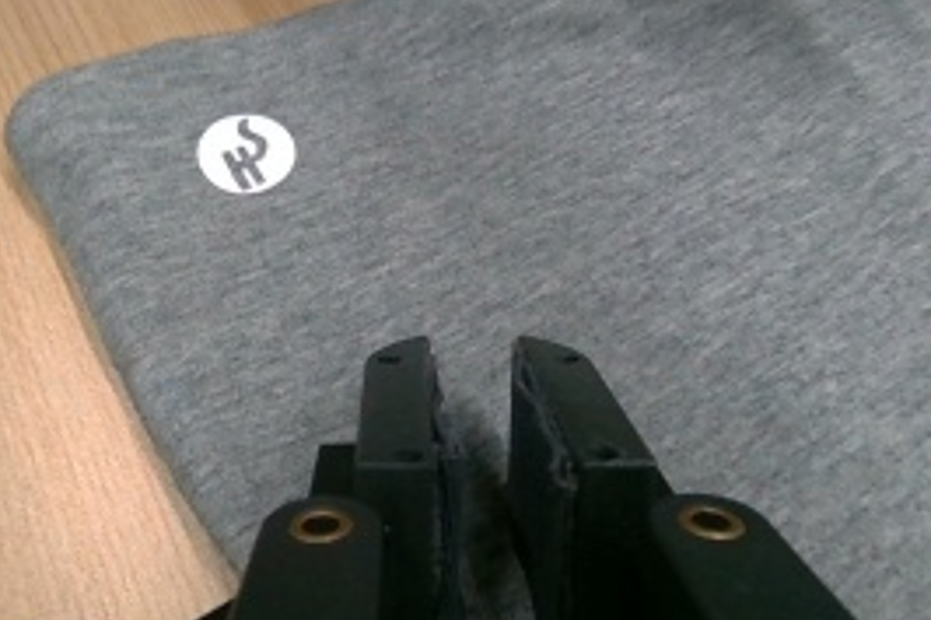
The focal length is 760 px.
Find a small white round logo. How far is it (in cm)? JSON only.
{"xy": [246, 152], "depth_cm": 16.0}
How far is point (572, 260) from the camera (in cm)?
15.0
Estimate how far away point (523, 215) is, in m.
0.15
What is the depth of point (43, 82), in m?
0.16
